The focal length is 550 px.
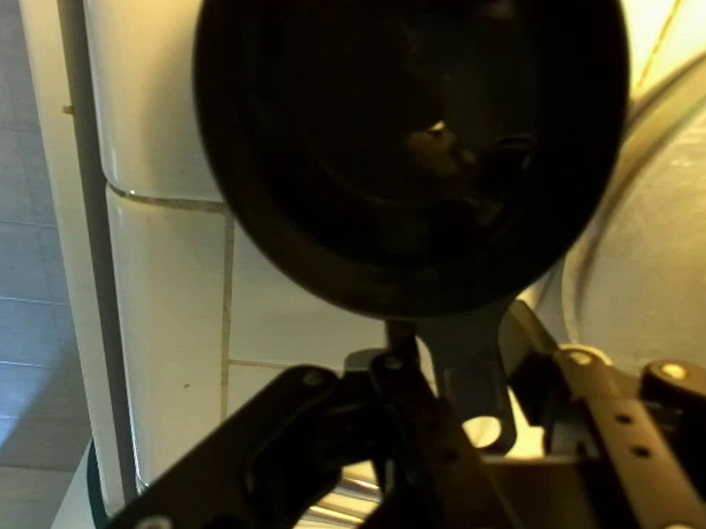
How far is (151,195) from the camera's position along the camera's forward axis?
16.8 cm

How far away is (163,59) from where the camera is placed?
0.145m

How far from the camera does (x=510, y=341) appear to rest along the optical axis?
15.6cm

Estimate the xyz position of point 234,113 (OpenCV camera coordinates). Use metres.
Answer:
(-0.028, -0.036, 0.130)

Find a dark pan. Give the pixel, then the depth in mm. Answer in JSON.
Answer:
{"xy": [393, 243], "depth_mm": 150}

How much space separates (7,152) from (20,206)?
0.415 ft

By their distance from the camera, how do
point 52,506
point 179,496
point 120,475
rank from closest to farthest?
point 179,496
point 120,475
point 52,506

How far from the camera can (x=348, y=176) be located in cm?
15.1

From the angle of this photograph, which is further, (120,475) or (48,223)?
(48,223)

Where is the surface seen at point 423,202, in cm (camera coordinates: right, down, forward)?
(2.0, -1.8, 15.6)

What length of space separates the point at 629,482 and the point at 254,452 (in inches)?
2.34

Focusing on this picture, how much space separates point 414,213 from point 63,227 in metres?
0.166

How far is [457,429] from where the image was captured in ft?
0.309

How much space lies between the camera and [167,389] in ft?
0.713

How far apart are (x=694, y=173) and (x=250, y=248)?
0.132 meters

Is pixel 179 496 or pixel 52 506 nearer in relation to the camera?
pixel 179 496

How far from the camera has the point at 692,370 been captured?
11.9 cm

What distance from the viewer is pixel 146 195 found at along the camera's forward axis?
0.168 meters
